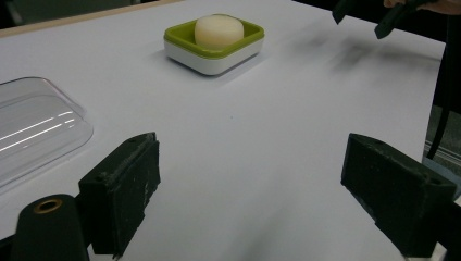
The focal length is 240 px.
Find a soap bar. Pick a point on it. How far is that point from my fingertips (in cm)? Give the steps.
Where the fingertips would meet: at (250, 146), depth ≈ 11.4 cm
Soap bar: at (217, 32), depth ≈ 30.3 cm
Forward = object depth − fingertip depth = 30.3 − 11.4 = 18.9 cm
Right of the fingertips ≈ -2.6 cm
Down from the fingertips ≈ -13.4 cm
Total distance = √(forward² + right² + down²) = √(18.9² + (-2.6)² + (-13.4)²) = 23.3 cm
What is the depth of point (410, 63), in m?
0.407
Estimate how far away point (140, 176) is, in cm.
7.9
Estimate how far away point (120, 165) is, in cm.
7.0
